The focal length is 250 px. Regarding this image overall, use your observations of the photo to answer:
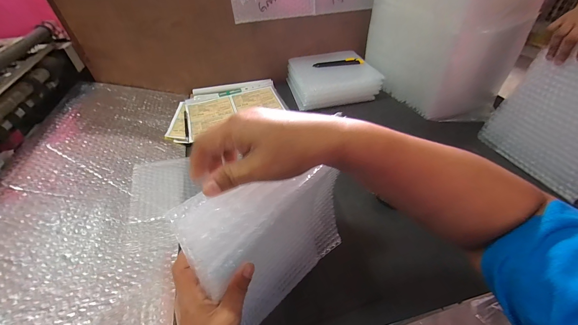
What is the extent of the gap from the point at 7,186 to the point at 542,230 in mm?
751

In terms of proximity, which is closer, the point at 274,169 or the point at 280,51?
the point at 274,169

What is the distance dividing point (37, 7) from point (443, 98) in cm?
129.0

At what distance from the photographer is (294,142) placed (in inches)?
7.18

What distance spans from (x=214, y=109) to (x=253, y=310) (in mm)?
629

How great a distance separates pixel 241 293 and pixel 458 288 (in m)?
0.336

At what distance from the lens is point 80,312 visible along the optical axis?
0.342m

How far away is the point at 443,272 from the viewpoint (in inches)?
15.58

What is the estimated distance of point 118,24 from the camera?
72.6 centimetres

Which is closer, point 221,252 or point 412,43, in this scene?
point 221,252

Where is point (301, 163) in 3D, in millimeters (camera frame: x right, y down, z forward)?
(10, 1, 189)

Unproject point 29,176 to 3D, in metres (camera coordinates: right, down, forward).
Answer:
(-0.501, 0.027, 0.479)

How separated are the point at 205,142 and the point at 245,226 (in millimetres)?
76

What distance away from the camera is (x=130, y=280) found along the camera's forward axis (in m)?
0.393

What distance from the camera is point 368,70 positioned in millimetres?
814

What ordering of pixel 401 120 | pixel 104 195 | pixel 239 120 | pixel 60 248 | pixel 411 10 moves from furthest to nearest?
pixel 401 120, pixel 411 10, pixel 104 195, pixel 60 248, pixel 239 120

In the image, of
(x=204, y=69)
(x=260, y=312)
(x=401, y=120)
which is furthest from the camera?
(x=204, y=69)

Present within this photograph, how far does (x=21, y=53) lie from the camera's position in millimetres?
561

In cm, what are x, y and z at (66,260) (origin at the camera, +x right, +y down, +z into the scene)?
(-35.2, 15.6, 39.1)

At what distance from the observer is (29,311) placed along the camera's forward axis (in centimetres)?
32.9

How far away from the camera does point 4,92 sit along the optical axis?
50.3cm

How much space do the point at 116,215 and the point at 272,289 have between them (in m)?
0.344
